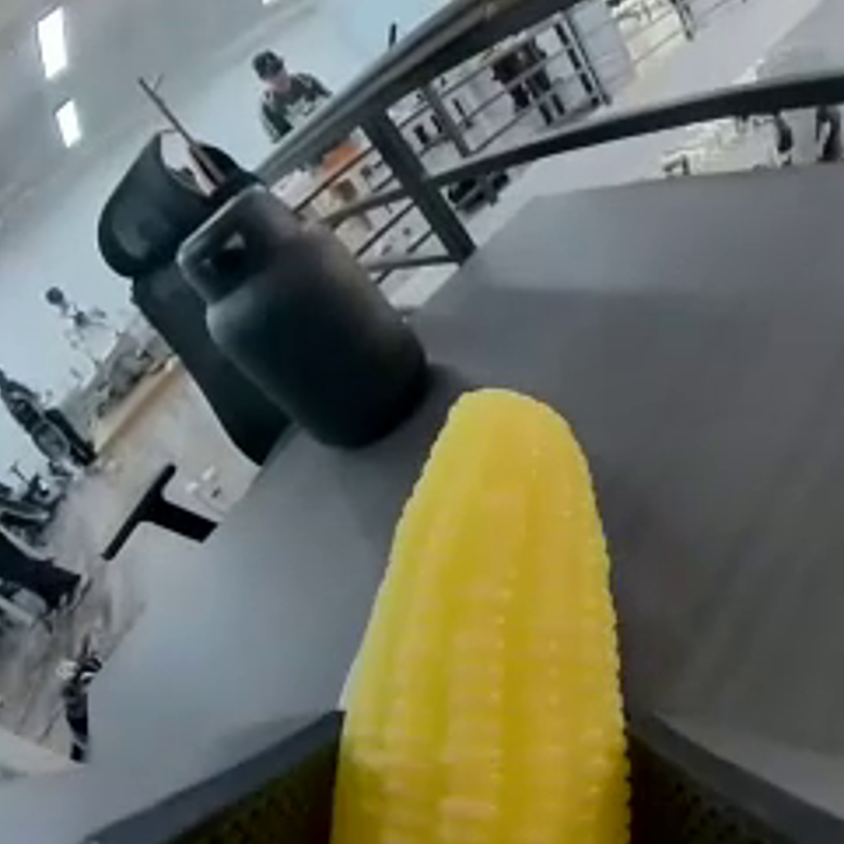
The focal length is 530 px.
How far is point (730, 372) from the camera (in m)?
0.23
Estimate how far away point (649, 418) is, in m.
0.24
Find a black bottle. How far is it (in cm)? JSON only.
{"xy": [299, 313], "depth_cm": 30.8}
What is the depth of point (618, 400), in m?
0.26
